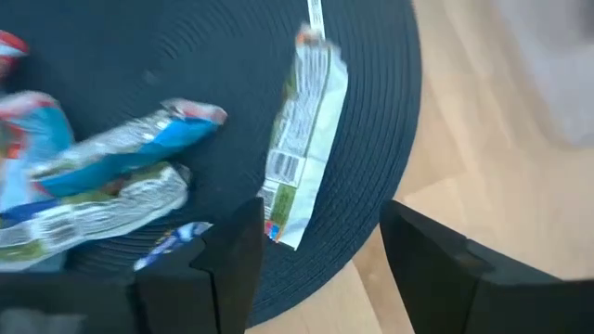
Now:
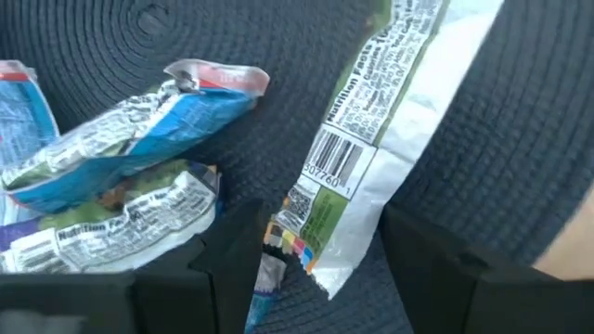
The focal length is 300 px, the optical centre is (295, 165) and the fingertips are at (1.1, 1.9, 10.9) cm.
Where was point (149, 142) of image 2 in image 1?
[151, 147]
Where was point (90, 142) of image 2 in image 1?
[108, 145]
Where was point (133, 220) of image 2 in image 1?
[128, 200]
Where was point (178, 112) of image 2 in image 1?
[169, 130]
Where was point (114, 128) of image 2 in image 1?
[125, 137]
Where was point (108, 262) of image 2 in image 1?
[107, 229]
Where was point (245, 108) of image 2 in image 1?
[211, 130]
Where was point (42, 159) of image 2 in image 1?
[68, 156]
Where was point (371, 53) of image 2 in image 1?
[292, 109]
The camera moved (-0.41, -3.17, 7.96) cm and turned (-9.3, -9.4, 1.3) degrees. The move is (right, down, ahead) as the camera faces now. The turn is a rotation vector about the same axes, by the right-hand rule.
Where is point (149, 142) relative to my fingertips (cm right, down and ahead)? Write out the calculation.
Match in image 1: (151, 147)
Lens distortion: small
With the camera's turn undone = (151, 147) rotated by (9.3, 9.4, -1.3) degrees = (204, 102)
Parallax in x = 204 - 149 = 55 px
Pixels from centre = 204 - 295 = -91 px
Depth = (focal length * move right - pixels from centre * move ahead) / parallax = (300 * (-0.41) - (-91) * 7.96) / 55 = (-123 - (-724.36)) / 55 = 601.36 / 55 = 10.9 cm
Right of the camera = (x - centre x) * depth / focal length = (149 - 295) * 10.9 / 300 = -5.3 cm
Down from the camera = (y - centre y) * depth / focal length = (142 - 165) * 10.9 / 300 = -0.8 cm
Offset = (right, down, depth) - fingertips = (-5.3, -0.8, 10.9) - (1.1, 1.9, 10.9) = (-6.4, -2.7, 0.0) cm
Between the fingers? no
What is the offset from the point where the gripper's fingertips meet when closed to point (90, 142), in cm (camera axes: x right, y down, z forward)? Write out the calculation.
Match in image 1: (108, 145)
Lens distortion: small
With the camera's turn undone = (108, 145) rotated by (9.3, 9.4, -1.3) degrees = (166, 102)
Parallax in x = 166 - 90 = 76 px
Pixels from centre = 166 - 295 = -129 px
Depth = (focal length * move right - pixels from centre * move ahead) / parallax = (300 * (-0.41) - (-129) * 7.96) / 76 = (-123 - (-1026.84)) / 76 = 903.84 / 76 = 11.9 cm
Right of the camera = (x - centre x) * depth / focal length = (90 - 295) * 11.9 / 300 = -8.1 cm
Down from the camera = (y - centre y) * depth / focal length = (142 - 165) * 11.9 / 300 = -0.9 cm
Offset = (right, down, depth) - fingertips = (-8.1, -0.9, 11.9) - (1.1, 1.9, 10.9) = (-9.2, -2.8, 1.0) cm
Between the fingers? no
